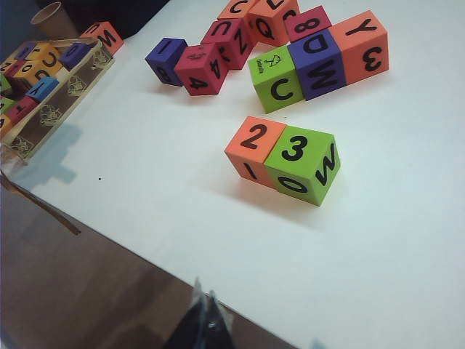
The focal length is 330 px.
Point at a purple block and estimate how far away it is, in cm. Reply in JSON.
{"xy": [317, 57], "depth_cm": 36.6}
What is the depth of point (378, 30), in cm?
35.3
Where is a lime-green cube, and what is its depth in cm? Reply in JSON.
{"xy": [302, 163], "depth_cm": 29.6}
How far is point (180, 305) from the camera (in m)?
1.14
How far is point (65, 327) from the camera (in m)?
1.27
